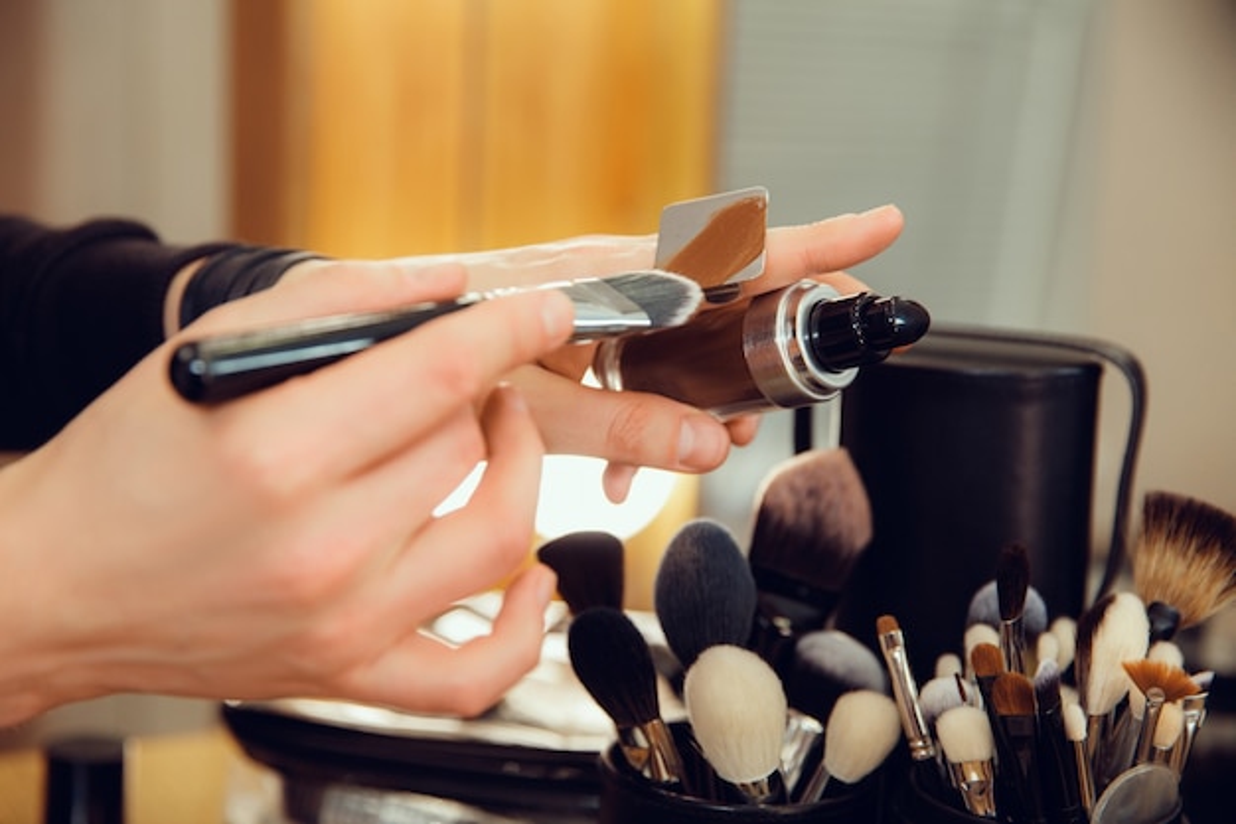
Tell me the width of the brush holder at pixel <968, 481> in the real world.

9.1 centimeters.

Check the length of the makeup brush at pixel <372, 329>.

12.9 centimeters.

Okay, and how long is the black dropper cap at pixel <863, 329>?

3.6 centimeters.

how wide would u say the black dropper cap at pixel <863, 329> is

2.0 centimeters.

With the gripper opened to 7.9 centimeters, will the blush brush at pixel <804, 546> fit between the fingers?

Yes.

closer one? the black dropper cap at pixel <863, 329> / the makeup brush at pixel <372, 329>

The makeup brush.

